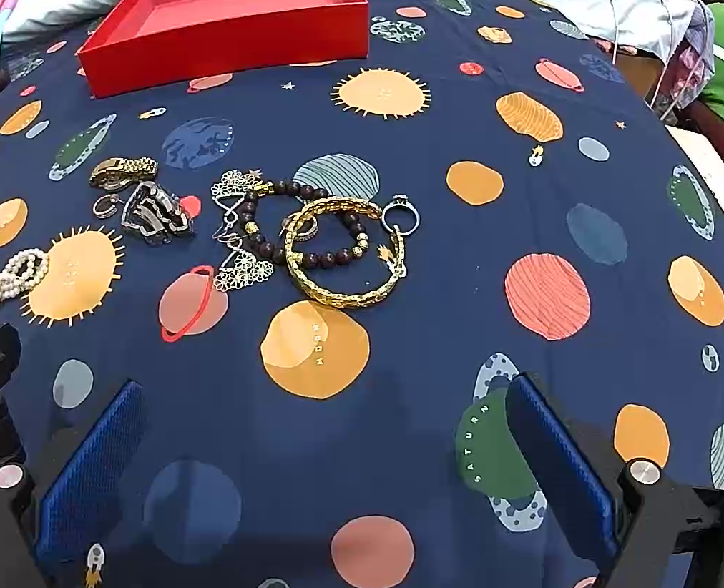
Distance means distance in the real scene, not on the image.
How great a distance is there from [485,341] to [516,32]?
1.153ft

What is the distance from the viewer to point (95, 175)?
239mm

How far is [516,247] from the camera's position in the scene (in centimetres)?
22.0

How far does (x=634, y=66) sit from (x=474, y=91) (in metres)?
0.487

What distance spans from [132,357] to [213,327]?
0.042m

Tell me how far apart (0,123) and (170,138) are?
0.767ft

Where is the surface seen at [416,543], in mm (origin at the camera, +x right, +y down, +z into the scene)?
(22, 94, 147)

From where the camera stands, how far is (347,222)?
0.226 meters

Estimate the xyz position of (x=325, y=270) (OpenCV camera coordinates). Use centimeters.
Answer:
(-1.8, -1.1, 21.3)

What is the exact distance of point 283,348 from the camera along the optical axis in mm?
190

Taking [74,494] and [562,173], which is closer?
[74,494]

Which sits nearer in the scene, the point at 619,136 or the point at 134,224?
the point at 134,224

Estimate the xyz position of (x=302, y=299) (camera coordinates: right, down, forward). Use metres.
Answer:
(-0.028, 0.003, 0.204)

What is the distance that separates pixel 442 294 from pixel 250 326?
0.090 meters

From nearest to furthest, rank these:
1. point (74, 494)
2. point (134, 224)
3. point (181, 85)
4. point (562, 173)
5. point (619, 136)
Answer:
point (74, 494) → point (134, 224) → point (562, 173) → point (619, 136) → point (181, 85)

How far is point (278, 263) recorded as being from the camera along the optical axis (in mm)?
213

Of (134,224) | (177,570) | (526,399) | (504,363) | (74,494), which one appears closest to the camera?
(74,494)

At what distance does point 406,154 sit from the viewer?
0.847ft

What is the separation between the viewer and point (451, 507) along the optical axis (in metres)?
0.154

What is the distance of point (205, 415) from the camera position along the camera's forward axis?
172mm

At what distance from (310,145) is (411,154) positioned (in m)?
0.063

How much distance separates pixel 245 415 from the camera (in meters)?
0.174

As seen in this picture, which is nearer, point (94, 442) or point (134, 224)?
point (94, 442)
